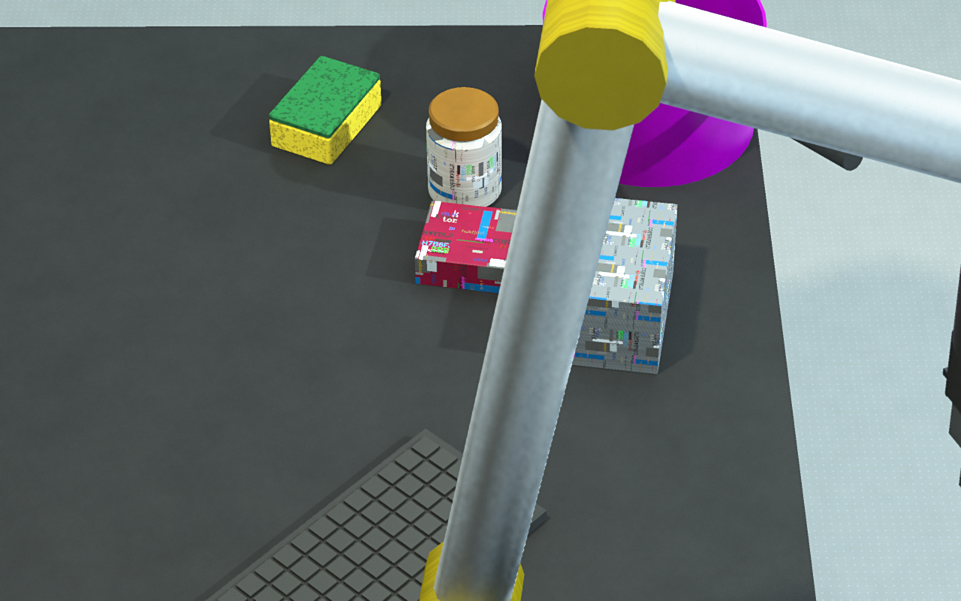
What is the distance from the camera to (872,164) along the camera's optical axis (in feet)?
11.134

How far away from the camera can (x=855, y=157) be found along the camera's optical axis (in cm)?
196.5

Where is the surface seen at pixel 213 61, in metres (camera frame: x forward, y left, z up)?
(2.282, 0.254, 0.227)

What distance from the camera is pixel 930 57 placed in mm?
3569

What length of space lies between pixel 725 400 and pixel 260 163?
50.0cm

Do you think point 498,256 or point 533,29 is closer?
point 498,256

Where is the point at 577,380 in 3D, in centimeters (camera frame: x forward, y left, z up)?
(197.2, -8.0, -6.6)

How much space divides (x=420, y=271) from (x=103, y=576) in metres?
0.399

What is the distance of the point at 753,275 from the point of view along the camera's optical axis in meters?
2.062

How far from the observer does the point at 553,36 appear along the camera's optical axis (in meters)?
1.272

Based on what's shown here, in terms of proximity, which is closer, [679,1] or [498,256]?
[498,256]

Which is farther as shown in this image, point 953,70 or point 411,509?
point 953,70

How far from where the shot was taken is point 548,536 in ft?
6.073

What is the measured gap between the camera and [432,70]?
7.449 ft

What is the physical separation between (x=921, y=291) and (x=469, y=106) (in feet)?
4.216

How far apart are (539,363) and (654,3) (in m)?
0.263

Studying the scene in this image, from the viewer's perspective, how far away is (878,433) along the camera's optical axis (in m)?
3.017
